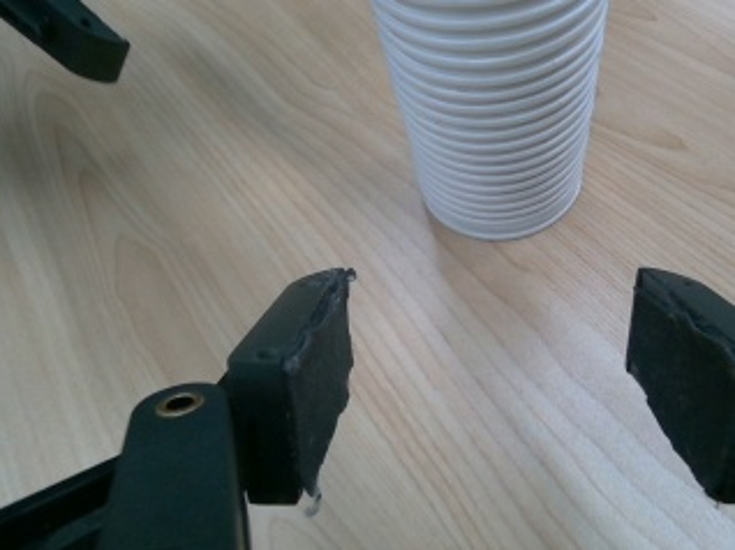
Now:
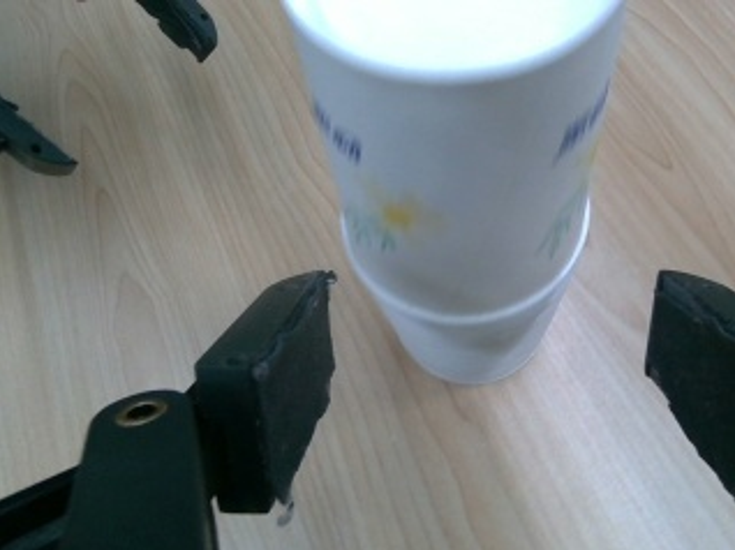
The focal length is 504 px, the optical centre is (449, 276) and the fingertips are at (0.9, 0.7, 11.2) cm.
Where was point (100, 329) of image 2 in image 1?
[101, 294]
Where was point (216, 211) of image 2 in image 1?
[209, 159]
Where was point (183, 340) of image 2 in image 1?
[196, 280]
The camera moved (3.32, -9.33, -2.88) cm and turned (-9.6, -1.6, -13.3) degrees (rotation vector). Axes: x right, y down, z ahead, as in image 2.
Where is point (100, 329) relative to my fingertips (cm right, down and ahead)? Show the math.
Same point in image 1: (101, 294)
Lens distortion: small
Corrected for the turn = (101, 294) rotated by (9.6, 1.6, 13.3) degrees = (129, 131)
Disparity in y = 131 - 329 = -198 px
Pixels from centre = 131 - 276 = -145 px
Depth = (focal length · move down - pixels from centre · move ahead) / disparity = (504 · (-9.33) - (-145) · (-2.88)) / (-198) = (-4702.32 - 417.6) / (-198) = -5119.92 / (-198) = 25.9 cm
Right of the camera ≈ -18.1 cm
Down from the camera ≈ 2.7 cm
Offset = (right, down, depth) - fingertips = (-18.1, 2.7, 25.9) - (0.9, 0.7, 11.2) = (-19.0, 2.0, 14.7) cm
Is that point where the fingertips would close? no
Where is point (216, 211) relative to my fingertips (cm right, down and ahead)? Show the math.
Same point in image 1: (209, 159)
Lens distortion: small
Corrected for the turn = (209, 159) rotated by (9.6, 1.6, 13.3) degrees = (256, 14)
Disparity in y = 14 - 211 = -197 px
Pixels from centre = 14 - 276 = -262 px
Depth = (focal length · move down - pixels from centre · move ahead) / disparity = (504 · (-9.33) - (-262) · (-2.88)) / (-197) = (-4702.32 - 754.56) / (-197) = -5456.88 / (-197) = 27.7 cm
Right of the camera = (x - centre x) · depth / focal length = (216 - 449) · 27.7 / 504 = -12.8 cm
Down from the camera = (y - centre y) · depth / focal length = (211 - 276) · 27.7 / 504 = -3.6 cm
Offset = (right, down, depth) - fingertips = (-12.8, -3.6, 27.7) - (0.9, 0.7, 11.2) = (-13.7, -4.3, 16.5) cm
Is that point where the fingertips would close? no
